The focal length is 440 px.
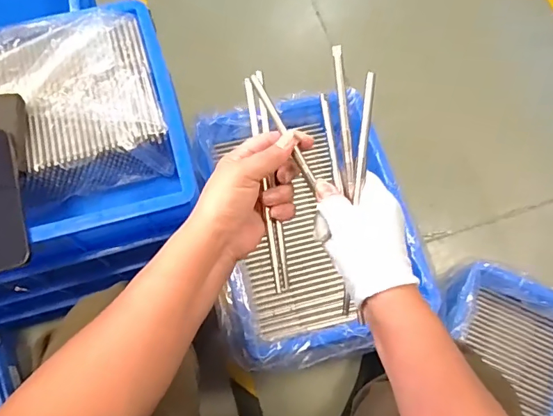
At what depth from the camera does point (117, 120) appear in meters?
0.541

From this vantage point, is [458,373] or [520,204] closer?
[458,373]

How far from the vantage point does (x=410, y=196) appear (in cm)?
98.3

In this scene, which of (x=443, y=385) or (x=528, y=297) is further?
(x=528, y=297)

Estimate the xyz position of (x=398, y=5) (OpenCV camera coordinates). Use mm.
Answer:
(358, -591, 1312)

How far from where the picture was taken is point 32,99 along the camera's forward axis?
0.547 m

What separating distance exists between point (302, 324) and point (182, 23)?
83.9 centimetres

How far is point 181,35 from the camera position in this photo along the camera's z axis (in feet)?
3.735

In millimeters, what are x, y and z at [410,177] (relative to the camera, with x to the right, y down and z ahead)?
(293, -67, 988)

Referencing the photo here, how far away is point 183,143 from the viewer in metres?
0.524

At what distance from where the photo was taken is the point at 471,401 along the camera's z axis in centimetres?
32.3

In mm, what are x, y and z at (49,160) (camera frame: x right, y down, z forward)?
(-276, -57, 531)

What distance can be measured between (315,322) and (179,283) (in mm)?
374

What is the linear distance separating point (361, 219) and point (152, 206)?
0.819ft

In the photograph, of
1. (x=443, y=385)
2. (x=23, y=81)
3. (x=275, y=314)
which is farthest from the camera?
(x=275, y=314)

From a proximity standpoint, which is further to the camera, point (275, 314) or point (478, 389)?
point (275, 314)

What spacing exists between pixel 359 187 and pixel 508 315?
59.5 centimetres

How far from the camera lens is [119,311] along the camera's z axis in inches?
13.65

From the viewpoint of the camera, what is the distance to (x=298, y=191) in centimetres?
44.5

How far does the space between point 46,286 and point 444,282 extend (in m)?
0.700

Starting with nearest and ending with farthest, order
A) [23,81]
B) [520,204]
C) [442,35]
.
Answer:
1. [23,81]
2. [520,204]
3. [442,35]

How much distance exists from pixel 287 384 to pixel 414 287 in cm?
54.4

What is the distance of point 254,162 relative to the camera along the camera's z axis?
378mm
